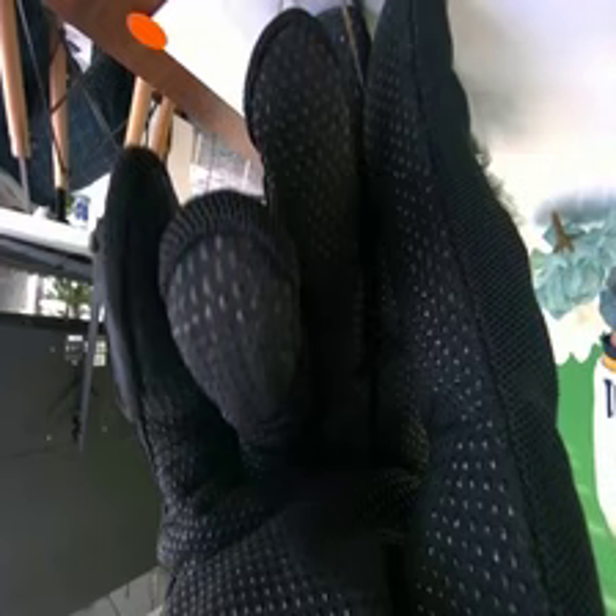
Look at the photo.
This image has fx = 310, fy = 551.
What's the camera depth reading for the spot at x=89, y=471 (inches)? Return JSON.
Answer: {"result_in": 26.8}
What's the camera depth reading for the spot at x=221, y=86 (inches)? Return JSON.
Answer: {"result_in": 5.7}
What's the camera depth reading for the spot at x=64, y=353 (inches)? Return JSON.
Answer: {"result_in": 24.8}
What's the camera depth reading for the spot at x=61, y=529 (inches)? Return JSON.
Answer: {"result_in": 25.4}
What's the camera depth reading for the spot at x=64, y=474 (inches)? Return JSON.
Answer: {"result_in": 25.3}
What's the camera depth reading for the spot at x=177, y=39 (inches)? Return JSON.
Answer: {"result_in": 5.1}
